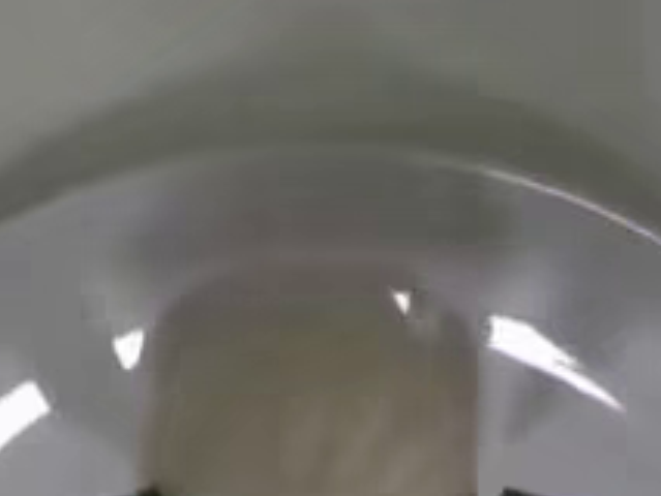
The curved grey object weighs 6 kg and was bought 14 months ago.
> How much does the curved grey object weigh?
The curved grey object weighs 6 kg.
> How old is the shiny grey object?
Can't tell from the photo.
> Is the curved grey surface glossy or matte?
Glossy.
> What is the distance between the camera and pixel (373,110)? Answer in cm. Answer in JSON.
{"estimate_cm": 25.5}
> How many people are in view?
None.
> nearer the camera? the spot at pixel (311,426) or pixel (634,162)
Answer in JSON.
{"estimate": "spot at pixel (311,426)"}
